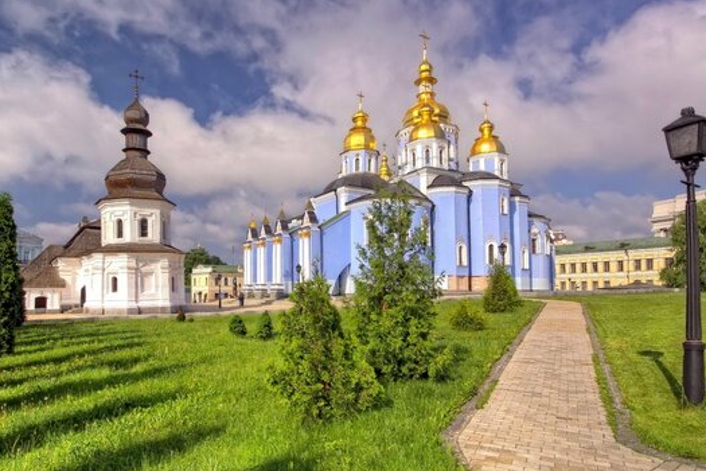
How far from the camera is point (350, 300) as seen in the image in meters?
8.14

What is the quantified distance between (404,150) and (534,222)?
515 inches

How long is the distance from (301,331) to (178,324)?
661 inches

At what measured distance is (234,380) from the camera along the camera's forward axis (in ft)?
28.2

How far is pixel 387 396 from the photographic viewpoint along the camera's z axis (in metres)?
6.66

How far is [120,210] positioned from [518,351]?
26276mm

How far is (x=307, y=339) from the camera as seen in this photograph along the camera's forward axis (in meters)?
5.84

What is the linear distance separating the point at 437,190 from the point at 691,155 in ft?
108

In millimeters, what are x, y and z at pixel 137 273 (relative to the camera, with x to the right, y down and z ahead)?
(-12725, 2267, 29381)

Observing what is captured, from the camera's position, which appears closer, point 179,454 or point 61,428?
point 179,454

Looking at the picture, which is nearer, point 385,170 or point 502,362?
point 502,362

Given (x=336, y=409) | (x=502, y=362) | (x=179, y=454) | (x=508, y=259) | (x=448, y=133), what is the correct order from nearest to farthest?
1. (x=179, y=454)
2. (x=336, y=409)
3. (x=502, y=362)
4. (x=508, y=259)
5. (x=448, y=133)

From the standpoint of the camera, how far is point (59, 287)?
3617cm

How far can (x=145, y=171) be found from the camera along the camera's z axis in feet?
102

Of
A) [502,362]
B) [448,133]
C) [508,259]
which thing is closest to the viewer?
[502,362]

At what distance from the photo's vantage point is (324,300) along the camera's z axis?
237 inches

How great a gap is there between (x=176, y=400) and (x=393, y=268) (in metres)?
3.74

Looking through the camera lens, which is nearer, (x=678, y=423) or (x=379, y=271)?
(x=678, y=423)

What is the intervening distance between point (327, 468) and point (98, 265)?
28.5 metres

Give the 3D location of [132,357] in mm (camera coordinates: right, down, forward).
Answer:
(-5123, 2827, 11538)

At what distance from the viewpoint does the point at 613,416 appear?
5991 mm

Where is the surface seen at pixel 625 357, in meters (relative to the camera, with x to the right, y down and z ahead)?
(5.28, 2.36, 9.71)

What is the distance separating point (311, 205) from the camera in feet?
156
